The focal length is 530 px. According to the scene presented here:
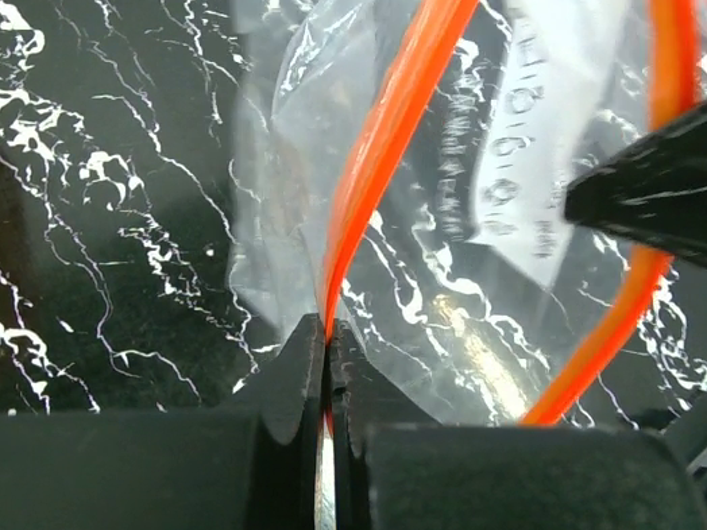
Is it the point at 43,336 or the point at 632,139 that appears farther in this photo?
the point at 632,139

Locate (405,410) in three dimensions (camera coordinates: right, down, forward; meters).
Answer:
(0.009, 0.024, 0.087)

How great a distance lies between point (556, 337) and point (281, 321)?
8.23 inches

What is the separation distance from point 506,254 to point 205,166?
0.238m

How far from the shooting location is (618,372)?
407 millimetres

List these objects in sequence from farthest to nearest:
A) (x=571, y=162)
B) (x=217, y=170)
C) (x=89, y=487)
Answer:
(x=571, y=162) → (x=217, y=170) → (x=89, y=487)

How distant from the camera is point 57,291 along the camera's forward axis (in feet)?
1.090

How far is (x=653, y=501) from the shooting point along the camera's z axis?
0.108 ft

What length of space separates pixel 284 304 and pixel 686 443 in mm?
325

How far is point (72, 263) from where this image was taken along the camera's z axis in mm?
339

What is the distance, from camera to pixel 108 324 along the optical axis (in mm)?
334

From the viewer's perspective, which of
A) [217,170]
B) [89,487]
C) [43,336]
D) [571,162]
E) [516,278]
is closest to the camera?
[89,487]

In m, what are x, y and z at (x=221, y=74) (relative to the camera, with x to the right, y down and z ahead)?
(-0.102, -0.148, 0.404)

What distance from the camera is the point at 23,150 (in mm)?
353

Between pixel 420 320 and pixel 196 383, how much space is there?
16.1cm

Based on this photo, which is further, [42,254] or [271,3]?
[271,3]

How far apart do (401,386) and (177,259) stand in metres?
0.177

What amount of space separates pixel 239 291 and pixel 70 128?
169 mm

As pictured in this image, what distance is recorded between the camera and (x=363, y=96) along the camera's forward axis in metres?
0.432

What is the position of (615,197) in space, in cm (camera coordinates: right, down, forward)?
(7.1, -1.8, 14.5)

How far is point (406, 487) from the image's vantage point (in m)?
0.033

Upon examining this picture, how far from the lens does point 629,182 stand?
14.1 cm

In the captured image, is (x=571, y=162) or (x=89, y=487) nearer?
(x=89, y=487)
